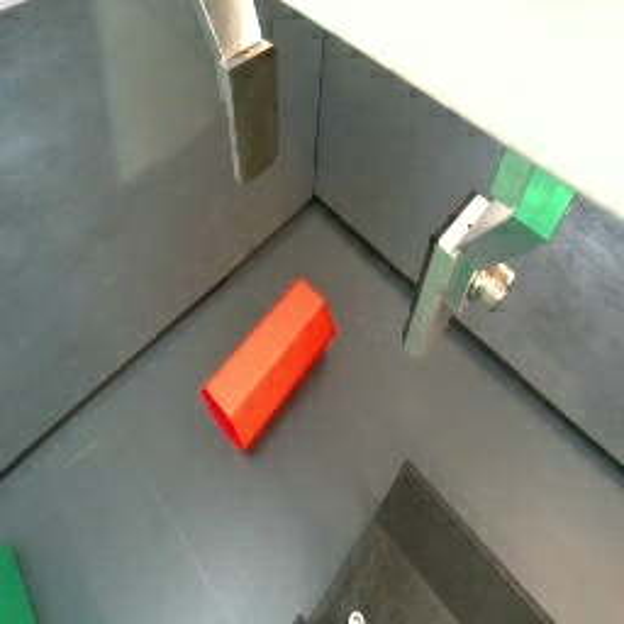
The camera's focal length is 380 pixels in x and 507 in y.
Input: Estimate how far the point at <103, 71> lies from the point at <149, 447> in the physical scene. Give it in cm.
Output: 22.4 centimeters.
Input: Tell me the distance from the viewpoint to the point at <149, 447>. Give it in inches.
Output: 11.5 inches.
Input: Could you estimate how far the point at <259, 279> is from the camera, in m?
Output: 0.368 meters.
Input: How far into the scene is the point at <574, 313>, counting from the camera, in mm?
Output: 289 millimeters.
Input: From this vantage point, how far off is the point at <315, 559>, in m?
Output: 0.258 meters.
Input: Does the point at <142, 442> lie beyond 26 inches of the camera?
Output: No.
